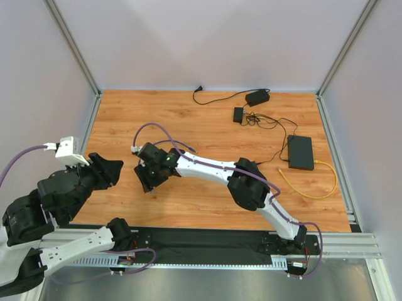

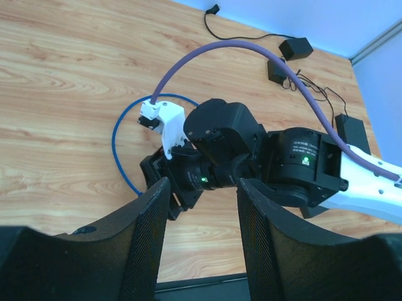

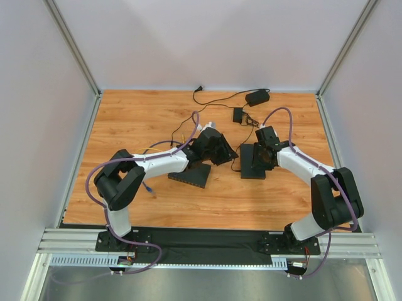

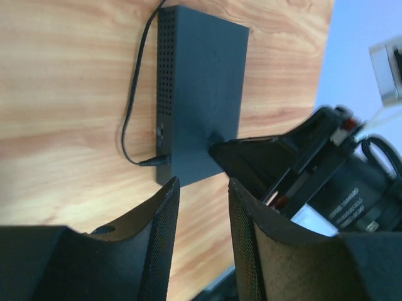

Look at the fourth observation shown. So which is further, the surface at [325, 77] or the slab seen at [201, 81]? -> surface at [325, 77]
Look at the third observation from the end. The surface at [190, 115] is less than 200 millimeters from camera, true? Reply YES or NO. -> NO.
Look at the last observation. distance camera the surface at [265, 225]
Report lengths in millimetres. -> 81
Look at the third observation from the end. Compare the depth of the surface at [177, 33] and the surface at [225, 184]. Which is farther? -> surface at [177, 33]
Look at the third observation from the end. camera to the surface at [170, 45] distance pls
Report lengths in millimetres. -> 620
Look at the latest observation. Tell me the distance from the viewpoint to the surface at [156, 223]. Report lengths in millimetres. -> 83
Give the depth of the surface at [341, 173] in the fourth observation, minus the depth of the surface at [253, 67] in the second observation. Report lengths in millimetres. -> -540
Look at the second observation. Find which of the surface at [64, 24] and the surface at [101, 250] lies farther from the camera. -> surface at [64, 24]
